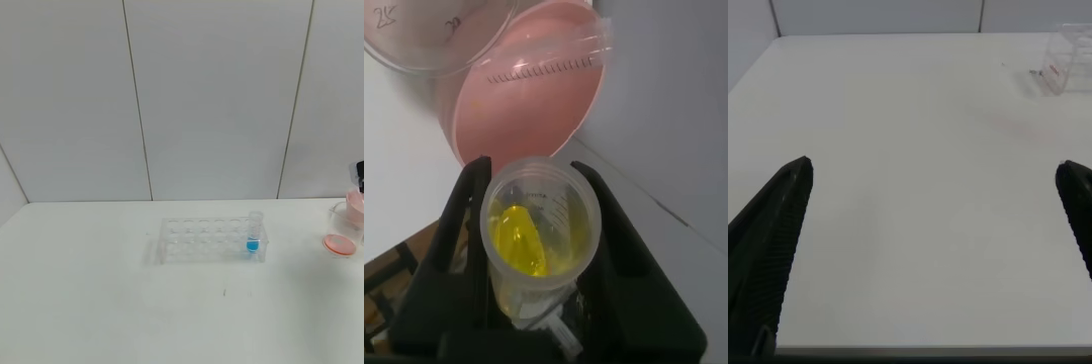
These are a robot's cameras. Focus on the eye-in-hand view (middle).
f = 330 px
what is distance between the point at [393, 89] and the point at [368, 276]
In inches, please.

29.6 in

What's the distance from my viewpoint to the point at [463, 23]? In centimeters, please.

24.5 cm

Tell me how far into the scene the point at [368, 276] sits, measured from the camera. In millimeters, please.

815 mm

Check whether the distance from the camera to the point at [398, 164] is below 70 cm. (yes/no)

yes

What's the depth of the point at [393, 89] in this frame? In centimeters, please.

23.9 cm

